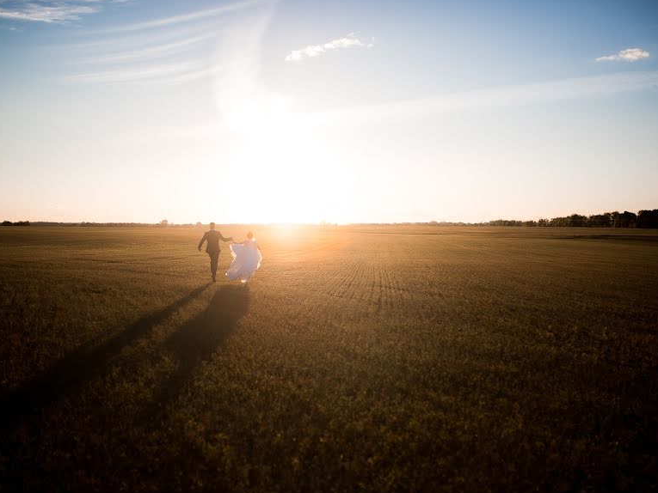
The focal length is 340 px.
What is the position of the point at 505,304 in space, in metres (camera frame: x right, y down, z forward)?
(7.99, 2.65, 15.68)

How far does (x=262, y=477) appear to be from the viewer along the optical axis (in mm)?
5035

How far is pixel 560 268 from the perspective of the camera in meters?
28.7

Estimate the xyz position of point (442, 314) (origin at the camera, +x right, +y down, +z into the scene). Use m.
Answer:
(4.51, 2.73, 13.75)

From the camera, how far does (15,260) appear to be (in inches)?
1065

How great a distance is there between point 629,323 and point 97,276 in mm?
26060

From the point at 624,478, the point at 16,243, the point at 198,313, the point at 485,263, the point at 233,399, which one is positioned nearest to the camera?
the point at 624,478

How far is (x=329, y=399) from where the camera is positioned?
23.5 feet

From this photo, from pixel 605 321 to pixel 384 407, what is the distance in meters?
11.3

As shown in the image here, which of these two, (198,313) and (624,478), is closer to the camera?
(624,478)

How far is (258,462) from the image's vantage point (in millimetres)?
5358

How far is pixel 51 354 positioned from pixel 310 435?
753cm

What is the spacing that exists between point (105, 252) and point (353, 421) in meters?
39.3

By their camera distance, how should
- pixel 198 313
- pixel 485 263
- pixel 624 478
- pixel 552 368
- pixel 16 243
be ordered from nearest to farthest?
pixel 624 478
pixel 552 368
pixel 198 313
pixel 485 263
pixel 16 243

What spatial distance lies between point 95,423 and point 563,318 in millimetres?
15369

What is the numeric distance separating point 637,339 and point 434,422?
9.37m

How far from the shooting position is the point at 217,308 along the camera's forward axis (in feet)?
45.5

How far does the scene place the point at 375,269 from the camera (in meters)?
26.9

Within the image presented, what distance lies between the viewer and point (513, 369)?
28.5 feet

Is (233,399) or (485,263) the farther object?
(485,263)

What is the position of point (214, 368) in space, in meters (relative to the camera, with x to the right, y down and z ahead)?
(-2.82, 3.02, 8.47)

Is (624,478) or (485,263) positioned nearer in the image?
(624,478)

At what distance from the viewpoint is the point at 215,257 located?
19.5m
